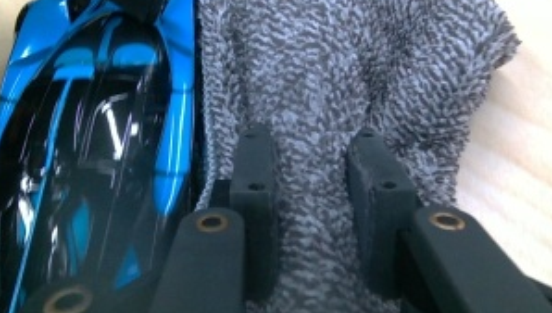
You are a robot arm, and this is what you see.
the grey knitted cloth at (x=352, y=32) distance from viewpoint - 3.5 inches
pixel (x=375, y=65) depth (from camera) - 3.7 inches
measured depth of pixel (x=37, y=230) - 3.7 inches
